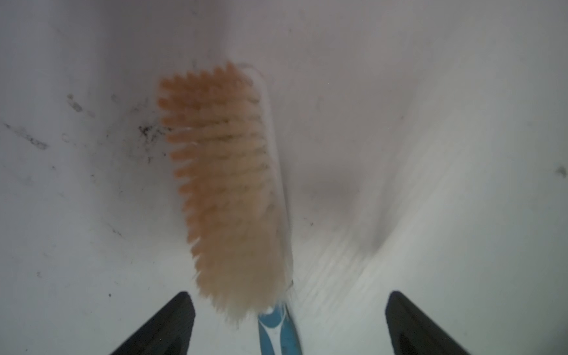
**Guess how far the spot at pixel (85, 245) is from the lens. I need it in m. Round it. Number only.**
0.13

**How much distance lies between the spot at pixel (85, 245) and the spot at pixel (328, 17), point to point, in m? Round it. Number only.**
0.16

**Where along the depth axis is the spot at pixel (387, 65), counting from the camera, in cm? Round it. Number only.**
8

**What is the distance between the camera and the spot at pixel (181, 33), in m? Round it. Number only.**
0.09

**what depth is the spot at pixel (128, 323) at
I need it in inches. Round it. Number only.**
6

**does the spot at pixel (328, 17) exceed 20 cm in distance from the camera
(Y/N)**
N

